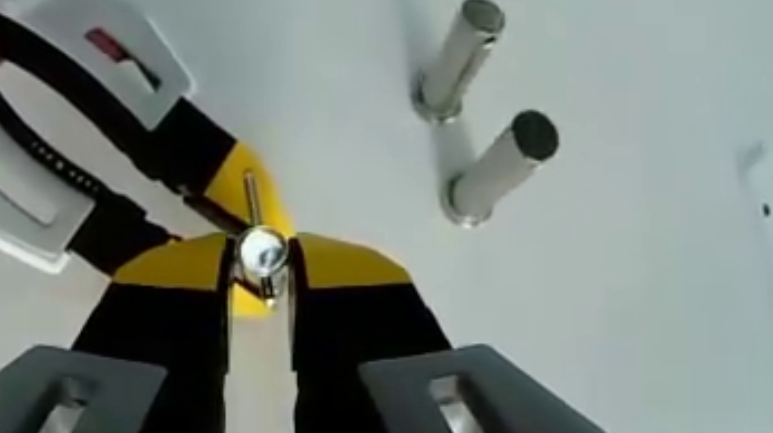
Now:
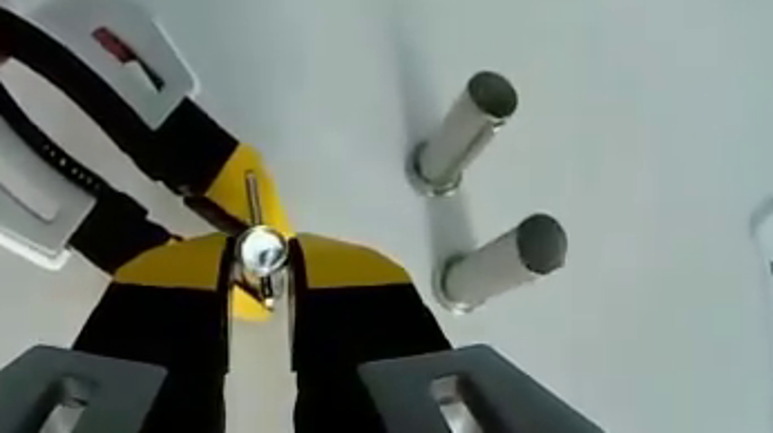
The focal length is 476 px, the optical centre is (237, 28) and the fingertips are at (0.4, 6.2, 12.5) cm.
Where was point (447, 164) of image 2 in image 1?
[447, 89]
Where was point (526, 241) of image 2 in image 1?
[522, 132]
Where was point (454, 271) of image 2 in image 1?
[458, 186]
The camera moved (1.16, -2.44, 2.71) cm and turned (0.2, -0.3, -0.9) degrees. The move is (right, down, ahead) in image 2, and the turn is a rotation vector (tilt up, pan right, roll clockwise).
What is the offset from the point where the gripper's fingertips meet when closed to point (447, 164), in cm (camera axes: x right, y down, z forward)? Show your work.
In image 1: (447, 89)
Lens distortion: too large to triangulate
Estimated depth ≈ 16.7 cm
Right of the camera ≈ 8.2 cm
Down from the camera ≈ 5.3 cm
From the fingertips = (right, down, depth) − fingertips = (8.2, 5.3, 16.7) − (0.4, 6.2, 12.5) = (7.8, -0.9, 4.2) cm
Would the fingertips close on that exact spot? no
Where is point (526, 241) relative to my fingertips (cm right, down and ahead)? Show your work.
In image 1: (522, 132)
Lens distortion: too large to triangulate
Estimated depth ≈ 10.9 cm
Right of the camera ≈ 8.4 cm
Down from the camera ≈ 6.2 cm
From the fingertips = (right, down, depth) − fingertips = (8.4, 6.2, 10.9) − (0.4, 6.2, 12.5) = (8.0, 0.0, -1.6) cm
Would the fingertips close on that exact spot? no
